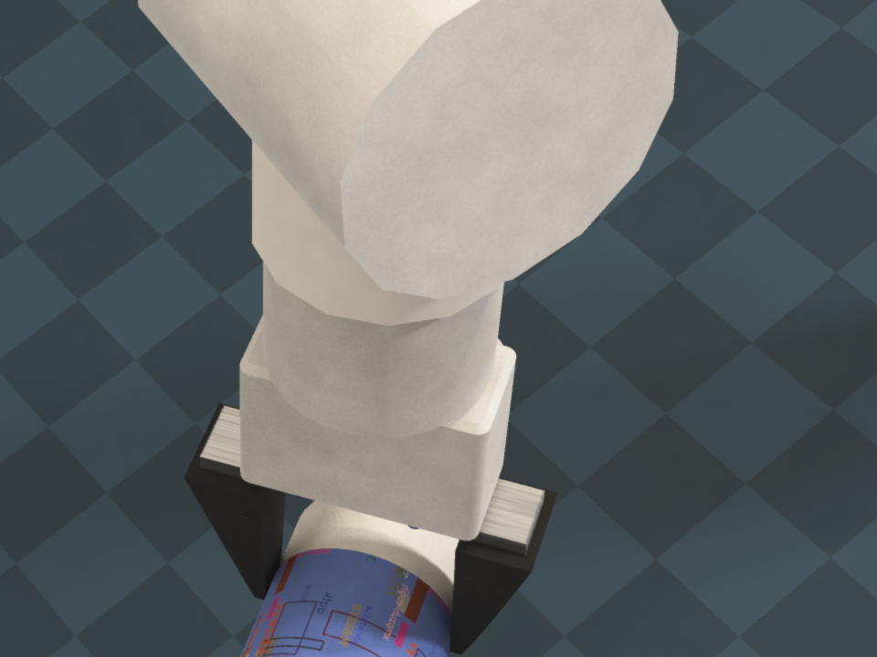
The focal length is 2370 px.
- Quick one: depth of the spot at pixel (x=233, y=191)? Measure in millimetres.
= 1188
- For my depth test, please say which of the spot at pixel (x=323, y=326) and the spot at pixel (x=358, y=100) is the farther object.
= spot at pixel (x=323, y=326)
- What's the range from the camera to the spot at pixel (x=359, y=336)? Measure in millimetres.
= 604
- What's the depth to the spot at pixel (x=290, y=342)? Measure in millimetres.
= 621
